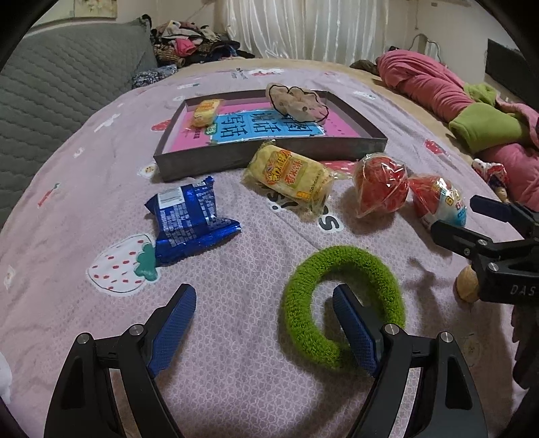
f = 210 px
Could you tell me the width of the yellow snack pack at pixel 294,175? (in cm) 4
which is nearer, the blue snack packet at pixel 189,225 or the yellow snack pack at pixel 294,175 blue snack packet
